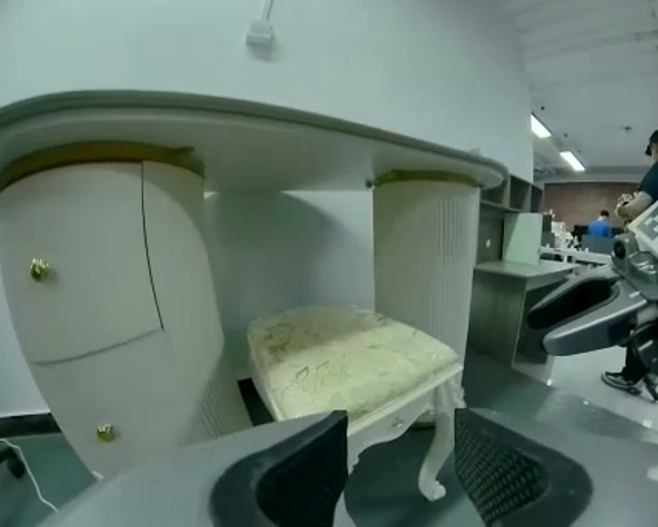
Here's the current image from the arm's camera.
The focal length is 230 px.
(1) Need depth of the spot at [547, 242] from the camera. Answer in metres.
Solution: roughly 2.559 m
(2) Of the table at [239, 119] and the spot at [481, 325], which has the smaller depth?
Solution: the table at [239, 119]
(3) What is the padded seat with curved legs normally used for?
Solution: It is normally used for sitting on.
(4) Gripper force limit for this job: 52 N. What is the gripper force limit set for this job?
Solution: The gripper force limit is 52 N.
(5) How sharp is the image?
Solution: The image is somewhat soft, with fine details slightly blurred.
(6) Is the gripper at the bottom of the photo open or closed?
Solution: The gripper is open, with a clear gap between its two dark fingers.
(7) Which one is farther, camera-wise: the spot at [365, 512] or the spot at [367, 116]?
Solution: the spot at [367, 116]
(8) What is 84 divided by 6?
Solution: 14
